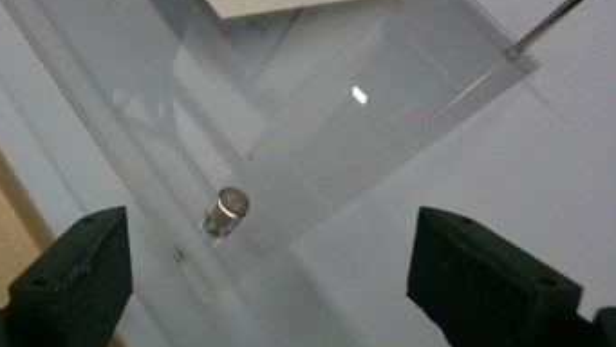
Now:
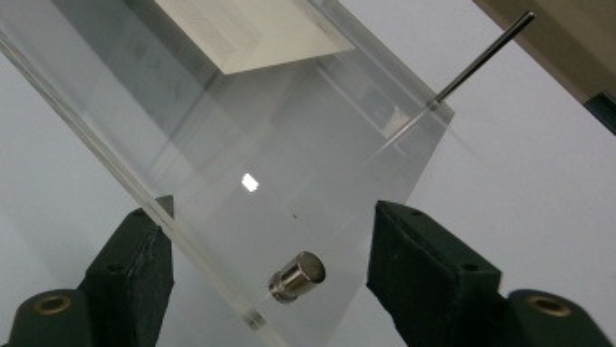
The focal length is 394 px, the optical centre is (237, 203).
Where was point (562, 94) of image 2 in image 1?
out of view
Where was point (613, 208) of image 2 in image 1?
out of view
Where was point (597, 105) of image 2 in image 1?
out of view
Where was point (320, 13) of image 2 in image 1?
out of view
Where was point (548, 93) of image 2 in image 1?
out of view
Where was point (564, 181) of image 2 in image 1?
out of view
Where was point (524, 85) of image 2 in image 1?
out of view
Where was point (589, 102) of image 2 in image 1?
out of view
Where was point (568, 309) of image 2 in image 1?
on the gripper
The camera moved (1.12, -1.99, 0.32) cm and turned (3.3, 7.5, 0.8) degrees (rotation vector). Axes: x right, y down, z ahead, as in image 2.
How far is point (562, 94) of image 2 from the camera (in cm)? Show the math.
Same point in image 1: out of view, so can't triangulate
Estimated depth ≈ 37.0 cm
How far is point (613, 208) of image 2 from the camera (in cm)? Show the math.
Same point in image 1: out of view, so can't triangulate
Estimated depth ≈ 29.8 cm
